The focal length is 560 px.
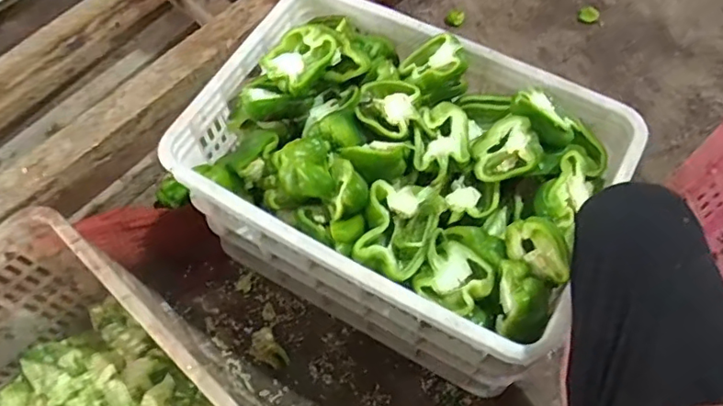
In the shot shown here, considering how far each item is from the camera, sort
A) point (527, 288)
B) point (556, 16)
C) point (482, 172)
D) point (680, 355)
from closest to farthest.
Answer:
point (680, 355) → point (527, 288) → point (482, 172) → point (556, 16)

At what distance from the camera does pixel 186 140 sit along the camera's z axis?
716mm

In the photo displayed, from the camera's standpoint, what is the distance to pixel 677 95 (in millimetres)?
1067

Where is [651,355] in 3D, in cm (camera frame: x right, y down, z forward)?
(22.3, 11.7, 42.5)

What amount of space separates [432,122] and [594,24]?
0.64 m

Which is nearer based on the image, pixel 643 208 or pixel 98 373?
pixel 643 208

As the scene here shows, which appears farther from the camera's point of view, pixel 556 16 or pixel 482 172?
pixel 556 16

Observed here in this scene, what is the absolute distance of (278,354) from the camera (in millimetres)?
826

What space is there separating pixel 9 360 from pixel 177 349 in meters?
0.34

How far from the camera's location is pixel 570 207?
25.04 inches

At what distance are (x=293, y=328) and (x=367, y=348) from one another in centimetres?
11.6

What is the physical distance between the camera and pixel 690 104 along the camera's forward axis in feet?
3.44

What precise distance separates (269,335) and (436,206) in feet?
1.15

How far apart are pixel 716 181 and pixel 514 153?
0.31 metres

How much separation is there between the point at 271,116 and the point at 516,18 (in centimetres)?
64.0

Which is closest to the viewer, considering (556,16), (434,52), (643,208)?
(643,208)

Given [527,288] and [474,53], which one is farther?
[474,53]

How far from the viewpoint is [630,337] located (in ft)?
1.43

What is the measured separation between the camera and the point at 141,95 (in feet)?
2.91

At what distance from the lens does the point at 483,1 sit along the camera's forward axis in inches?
44.52

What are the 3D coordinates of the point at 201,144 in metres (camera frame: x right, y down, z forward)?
(-0.213, -0.077, 0.757)

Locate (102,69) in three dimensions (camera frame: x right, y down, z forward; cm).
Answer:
(-48.8, -25.1, 107.9)

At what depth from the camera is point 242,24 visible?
3.058 ft
